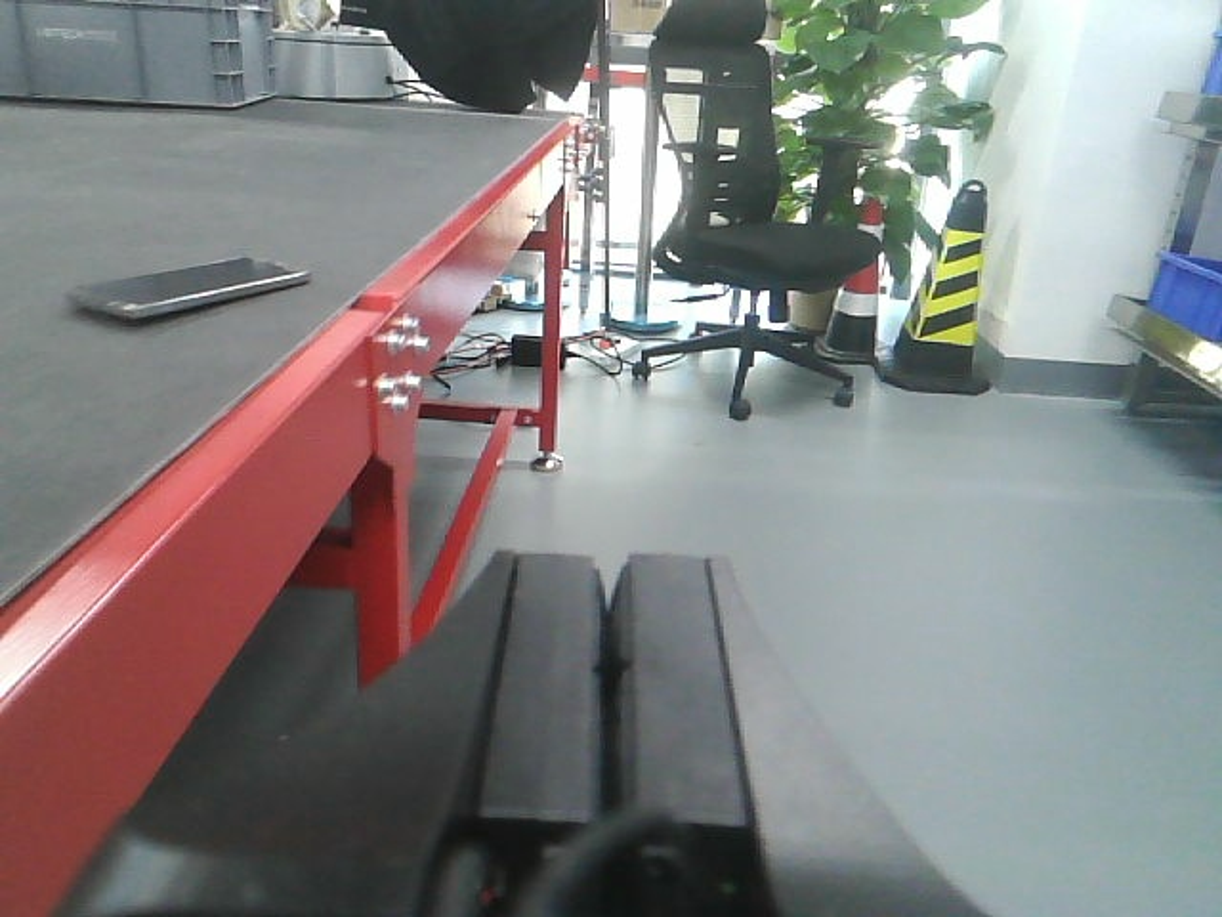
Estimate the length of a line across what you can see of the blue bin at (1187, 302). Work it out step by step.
Real size ≈ 16.7 cm
Endpoints: (1183, 326), (1195, 258)
Size in the image = √((1195 - 1183)² + (326 - 258)²) = 69 px
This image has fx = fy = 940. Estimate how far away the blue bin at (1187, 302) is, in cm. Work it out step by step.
Depth = focal length × real size / size in the image = 940 × 16.7 / 69 = 227.5 cm
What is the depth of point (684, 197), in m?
2.632
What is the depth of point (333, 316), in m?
0.678
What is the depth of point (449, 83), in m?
2.195
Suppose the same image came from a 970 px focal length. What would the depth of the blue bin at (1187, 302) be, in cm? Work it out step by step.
Depth = focal length × real size / size in the image = 970 × 16.7 / 69 = 234.8 cm
